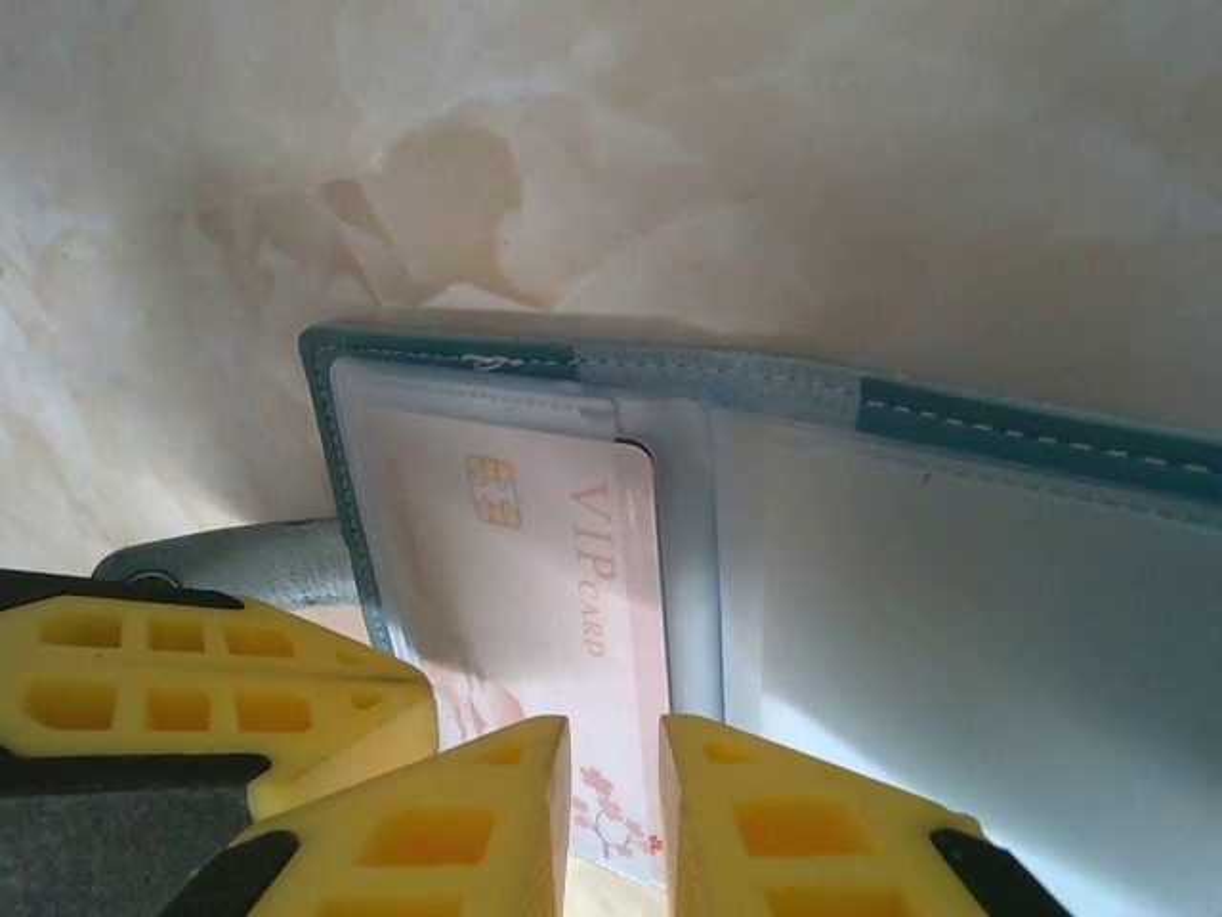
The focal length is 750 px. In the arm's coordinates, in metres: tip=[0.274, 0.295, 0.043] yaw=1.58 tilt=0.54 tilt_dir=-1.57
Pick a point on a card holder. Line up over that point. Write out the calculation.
Card holder: pixel (948, 593)
Spot straight below the gripper: (694, 647)
Gap right in the picture ≈ 0.031 m
Gap up in the picture ≈ 0.017 m
Picture right, in the arm's axes = (cos(yaw), sin(yaw)) = (cos(1.58), sin(1.58)) = (-0.009, 1.000)
Picture up, in the arm's axes = (-sin(yaw), cos(yaw)) = (-1.000, -0.009)
Move = gap right · picture right + gap up · picture up = 0.031 · (-0.009, 1.000) + 0.017 · (-1.000, -0.009) = (-0.017, 0.031) m
Goal = tip + move = (0.274, 0.295) + (-0.017, 0.031) = (0.257, 0.326) m
Length of the move = √((-0.017)² + 0.031²) = 0.035 m
Lined up already (within 0.02 m)? 0.035 ≥ 0.02, so no
